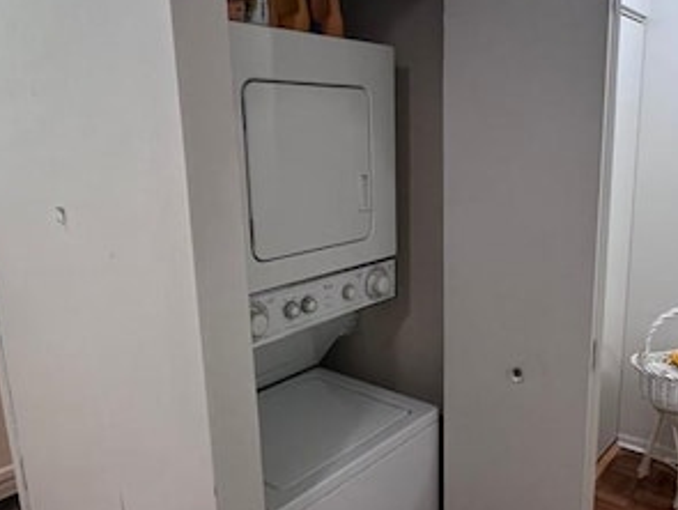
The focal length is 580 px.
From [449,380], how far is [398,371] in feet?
0.85

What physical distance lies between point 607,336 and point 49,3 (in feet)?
7.75

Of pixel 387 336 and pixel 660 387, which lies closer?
pixel 387 336

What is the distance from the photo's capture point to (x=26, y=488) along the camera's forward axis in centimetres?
170

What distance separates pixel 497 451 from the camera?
1508mm

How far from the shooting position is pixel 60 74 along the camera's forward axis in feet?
3.65

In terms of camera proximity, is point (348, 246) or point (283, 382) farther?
point (283, 382)

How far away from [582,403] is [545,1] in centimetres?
93

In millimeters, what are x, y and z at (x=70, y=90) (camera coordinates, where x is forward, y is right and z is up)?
(1101, -458, 287)

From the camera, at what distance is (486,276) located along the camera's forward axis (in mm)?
1446

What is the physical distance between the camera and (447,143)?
1.45m

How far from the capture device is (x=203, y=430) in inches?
39.3

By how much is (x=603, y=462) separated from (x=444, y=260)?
173 cm

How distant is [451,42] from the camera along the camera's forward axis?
140 cm

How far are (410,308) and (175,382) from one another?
861mm

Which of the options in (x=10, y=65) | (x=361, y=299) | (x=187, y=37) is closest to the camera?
(x=187, y=37)

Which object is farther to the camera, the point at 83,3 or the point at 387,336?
the point at 387,336

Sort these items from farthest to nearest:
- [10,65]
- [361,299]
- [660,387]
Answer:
1. [660,387]
2. [361,299]
3. [10,65]

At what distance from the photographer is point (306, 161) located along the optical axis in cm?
129

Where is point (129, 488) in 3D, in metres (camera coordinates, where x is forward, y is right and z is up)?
(1.25, -0.41, -0.48)

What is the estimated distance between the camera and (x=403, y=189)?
1.69 meters

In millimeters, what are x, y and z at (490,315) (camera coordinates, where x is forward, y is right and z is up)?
(1458, 402, -158)

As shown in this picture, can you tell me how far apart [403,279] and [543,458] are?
632mm
